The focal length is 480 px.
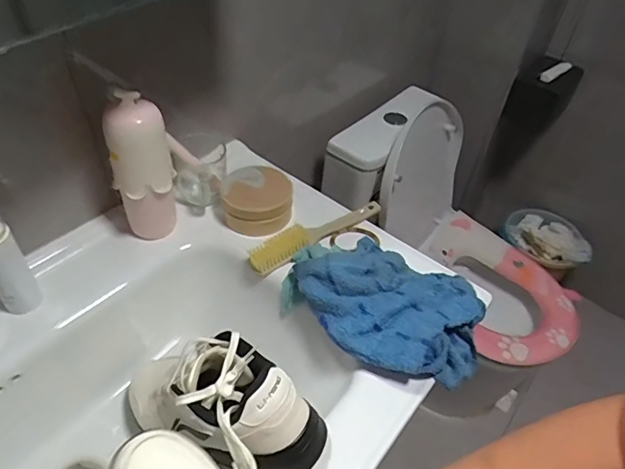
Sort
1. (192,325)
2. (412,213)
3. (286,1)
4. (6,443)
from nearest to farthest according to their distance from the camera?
(6,443) → (192,325) → (286,1) → (412,213)

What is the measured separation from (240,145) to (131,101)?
28.1cm

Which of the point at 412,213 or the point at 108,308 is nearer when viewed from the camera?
the point at 108,308

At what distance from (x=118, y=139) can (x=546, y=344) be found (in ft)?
3.195

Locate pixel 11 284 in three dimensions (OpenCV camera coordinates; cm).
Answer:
(-34.6, 5.7, 55.6)

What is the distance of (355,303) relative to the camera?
0.588 meters

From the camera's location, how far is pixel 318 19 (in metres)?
1.209

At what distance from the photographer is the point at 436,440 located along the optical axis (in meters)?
1.483

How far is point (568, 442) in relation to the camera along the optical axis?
30.6 centimetres

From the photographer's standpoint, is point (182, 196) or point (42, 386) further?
point (182, 196)

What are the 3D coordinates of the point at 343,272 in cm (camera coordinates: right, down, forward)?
(3.9, 4.7, 59.9)

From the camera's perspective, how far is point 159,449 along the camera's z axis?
0.420m

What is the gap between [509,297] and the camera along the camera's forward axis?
1.329m

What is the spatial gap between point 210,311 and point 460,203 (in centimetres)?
156.9

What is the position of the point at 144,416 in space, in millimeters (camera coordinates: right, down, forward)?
(-199, 214, 572)

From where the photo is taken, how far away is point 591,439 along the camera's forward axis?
302 mm

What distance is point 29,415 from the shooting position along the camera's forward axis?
56.1 centimetres

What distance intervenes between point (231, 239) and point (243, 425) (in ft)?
1.007

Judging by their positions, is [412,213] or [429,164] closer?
[429,164]

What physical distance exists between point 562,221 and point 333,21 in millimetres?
1012

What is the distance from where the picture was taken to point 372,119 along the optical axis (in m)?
1.134

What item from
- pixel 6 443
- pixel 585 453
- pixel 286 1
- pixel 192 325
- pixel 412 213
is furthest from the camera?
pixel 412 213

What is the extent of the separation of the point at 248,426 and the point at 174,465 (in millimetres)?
73
